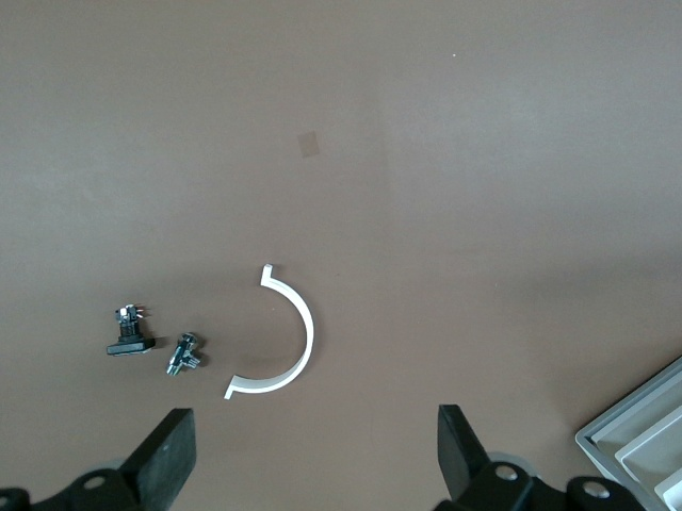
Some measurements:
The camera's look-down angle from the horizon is 81 deg.
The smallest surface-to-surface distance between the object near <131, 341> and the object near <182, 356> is 27 mm.
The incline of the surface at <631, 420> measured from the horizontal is 58 deg.
